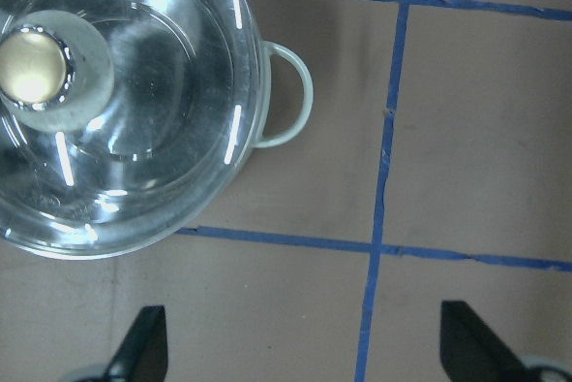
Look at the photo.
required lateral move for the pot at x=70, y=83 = Left.
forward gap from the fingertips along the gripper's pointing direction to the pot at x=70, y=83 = 8 centimeters.
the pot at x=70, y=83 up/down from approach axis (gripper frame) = Up 8 centimeters.
